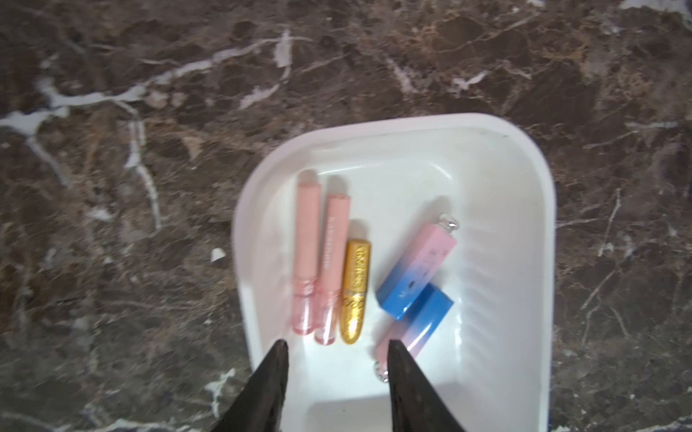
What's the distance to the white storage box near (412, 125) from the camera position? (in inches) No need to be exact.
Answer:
4in
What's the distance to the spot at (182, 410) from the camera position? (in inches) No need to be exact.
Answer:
8in
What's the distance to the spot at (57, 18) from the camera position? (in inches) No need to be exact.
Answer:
6in
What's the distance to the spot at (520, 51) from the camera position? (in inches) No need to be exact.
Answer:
7in
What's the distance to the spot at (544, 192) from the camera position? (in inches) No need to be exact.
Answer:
5in
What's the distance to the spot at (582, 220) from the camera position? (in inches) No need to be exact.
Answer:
8in
